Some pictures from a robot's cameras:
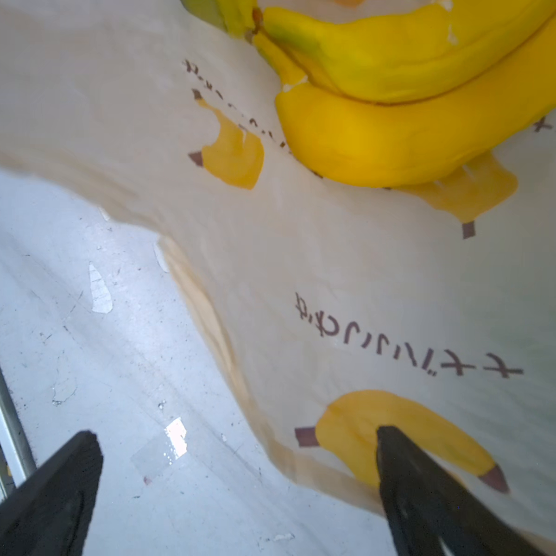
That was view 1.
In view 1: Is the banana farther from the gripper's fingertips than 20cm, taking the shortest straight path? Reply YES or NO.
NO
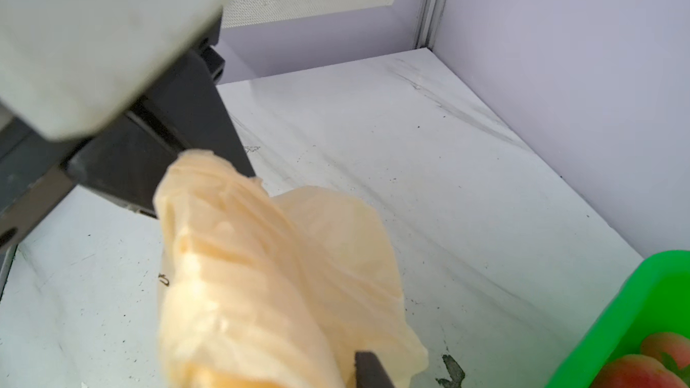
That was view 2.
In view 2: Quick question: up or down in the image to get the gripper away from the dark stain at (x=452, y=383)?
up
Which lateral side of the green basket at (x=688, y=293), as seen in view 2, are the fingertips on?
left
